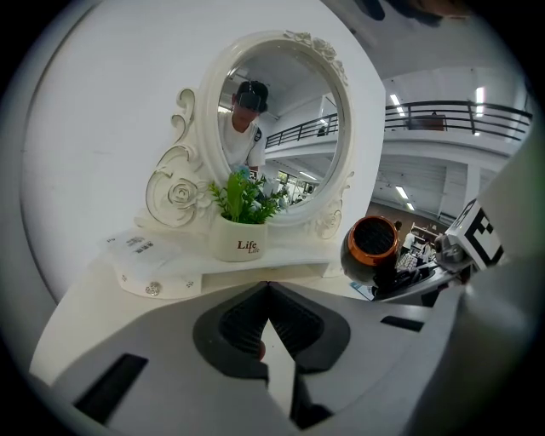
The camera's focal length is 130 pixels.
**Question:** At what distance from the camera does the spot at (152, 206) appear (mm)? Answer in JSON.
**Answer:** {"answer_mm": 218}

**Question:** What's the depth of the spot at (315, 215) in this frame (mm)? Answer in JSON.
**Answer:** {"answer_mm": 439}

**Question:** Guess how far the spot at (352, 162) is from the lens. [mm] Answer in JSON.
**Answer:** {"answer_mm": 440}

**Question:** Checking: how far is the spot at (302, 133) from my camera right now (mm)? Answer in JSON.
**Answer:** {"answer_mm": 3729}

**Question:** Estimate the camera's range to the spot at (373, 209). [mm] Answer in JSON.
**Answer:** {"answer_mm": 5287}

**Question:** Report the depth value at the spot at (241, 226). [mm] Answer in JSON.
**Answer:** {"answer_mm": 224}

